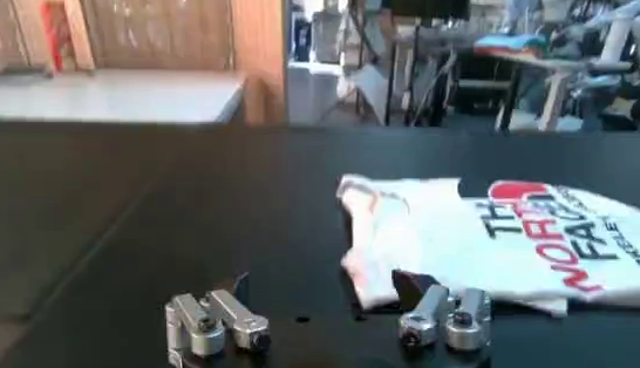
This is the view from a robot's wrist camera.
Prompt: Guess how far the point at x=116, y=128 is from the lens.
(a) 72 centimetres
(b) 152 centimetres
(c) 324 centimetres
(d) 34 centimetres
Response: a

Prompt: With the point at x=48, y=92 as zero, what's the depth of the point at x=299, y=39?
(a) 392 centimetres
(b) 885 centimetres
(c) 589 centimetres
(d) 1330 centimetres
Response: c

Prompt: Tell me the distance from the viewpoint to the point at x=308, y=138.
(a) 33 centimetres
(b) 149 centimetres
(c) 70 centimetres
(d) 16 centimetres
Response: c

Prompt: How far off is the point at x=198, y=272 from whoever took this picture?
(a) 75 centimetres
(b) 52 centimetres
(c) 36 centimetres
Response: c

